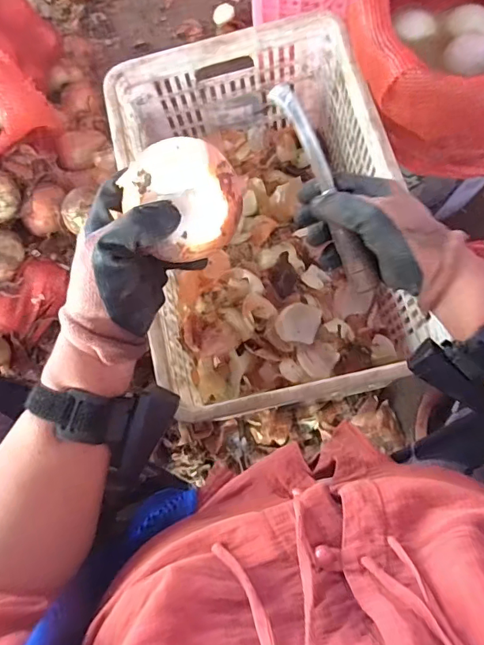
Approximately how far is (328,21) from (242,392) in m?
0.551

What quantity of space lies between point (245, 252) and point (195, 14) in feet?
2.198

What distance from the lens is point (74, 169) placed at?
798 mm

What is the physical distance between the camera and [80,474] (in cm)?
33.6

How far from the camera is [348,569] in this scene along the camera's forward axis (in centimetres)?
26.2

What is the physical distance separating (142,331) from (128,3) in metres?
0.993

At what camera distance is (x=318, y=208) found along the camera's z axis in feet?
1.276

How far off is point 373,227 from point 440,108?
11.31 inches

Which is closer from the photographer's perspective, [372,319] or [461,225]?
[372,319]

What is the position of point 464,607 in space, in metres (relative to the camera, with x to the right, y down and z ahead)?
(0.102, 0.130, 0.215)

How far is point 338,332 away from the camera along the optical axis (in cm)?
66.8

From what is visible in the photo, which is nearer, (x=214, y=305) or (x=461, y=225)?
(x=214, y=305)

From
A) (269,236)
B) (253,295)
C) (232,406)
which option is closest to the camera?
(232,406)

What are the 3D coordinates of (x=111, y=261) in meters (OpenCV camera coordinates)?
(-0.093, -0.044, 0.322)

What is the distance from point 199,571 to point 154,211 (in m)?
0.230

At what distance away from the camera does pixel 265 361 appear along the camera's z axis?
28.18 inches

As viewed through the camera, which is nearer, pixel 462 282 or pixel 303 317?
pixel 462 282

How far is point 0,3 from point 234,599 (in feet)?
3.095

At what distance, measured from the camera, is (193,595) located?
0.244m

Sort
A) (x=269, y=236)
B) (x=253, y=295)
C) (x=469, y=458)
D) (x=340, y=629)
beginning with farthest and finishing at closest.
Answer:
(x=269, y=236)
(x=253, y=295)
(x=469, y=458)
(x=340, y=629)

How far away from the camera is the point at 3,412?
389 mm

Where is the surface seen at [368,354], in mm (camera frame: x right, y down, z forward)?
(186, 47, 677)

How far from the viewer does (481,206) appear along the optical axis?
0.910 meters
